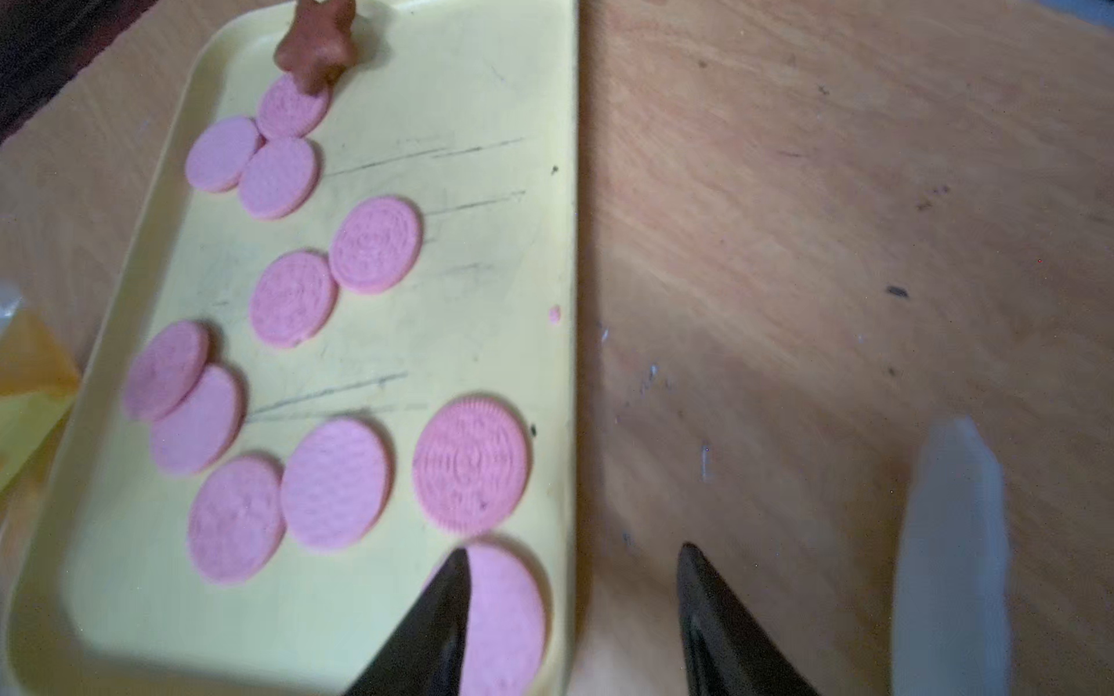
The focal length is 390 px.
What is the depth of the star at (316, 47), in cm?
20.8
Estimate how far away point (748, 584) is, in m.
0.112
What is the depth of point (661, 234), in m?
0.147
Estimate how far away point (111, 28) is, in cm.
27.1
